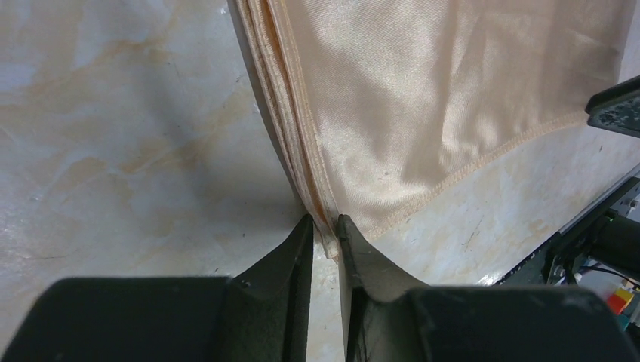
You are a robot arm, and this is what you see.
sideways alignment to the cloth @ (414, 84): 0.04 m right
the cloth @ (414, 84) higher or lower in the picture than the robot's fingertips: higher
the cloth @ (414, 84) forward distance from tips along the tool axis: 0.05 m
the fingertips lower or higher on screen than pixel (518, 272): higher
